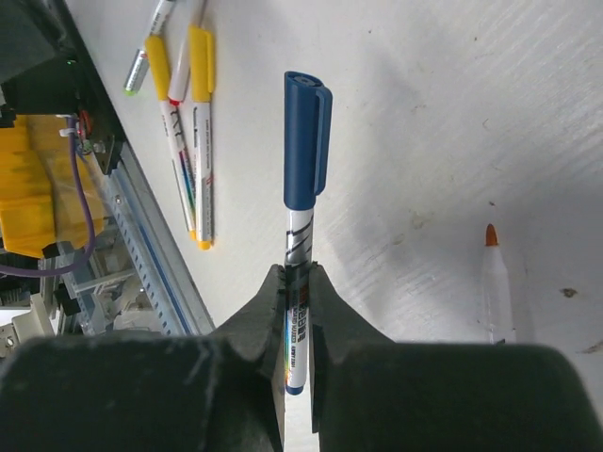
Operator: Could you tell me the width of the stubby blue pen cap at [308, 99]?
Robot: approx. 0.5 inches
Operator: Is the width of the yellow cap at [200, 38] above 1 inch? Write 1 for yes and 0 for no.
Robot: 0
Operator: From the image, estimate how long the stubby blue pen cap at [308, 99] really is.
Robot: approx. 1.6 inches
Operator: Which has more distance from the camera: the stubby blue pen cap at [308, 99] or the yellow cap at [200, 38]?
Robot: the yellow cap
